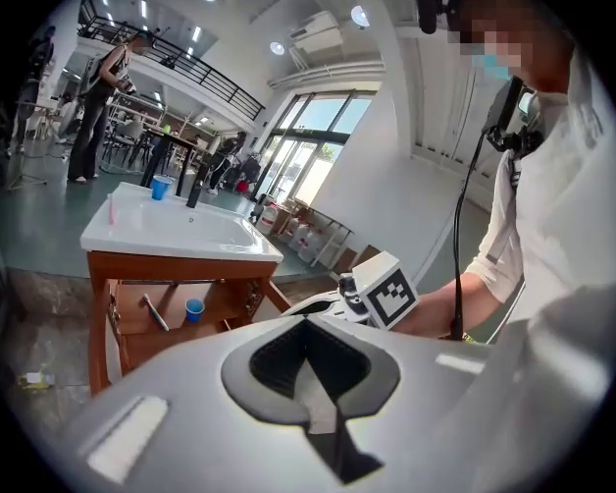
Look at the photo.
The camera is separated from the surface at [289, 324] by 0.09 m.
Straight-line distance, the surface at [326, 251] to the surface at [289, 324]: 2.32 m.
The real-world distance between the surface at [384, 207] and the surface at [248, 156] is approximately 4.20 m.
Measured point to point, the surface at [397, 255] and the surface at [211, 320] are 2.34 m apart.
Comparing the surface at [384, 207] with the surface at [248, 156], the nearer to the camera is the surface at [384, 207].
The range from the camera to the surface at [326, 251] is 2.39 m.
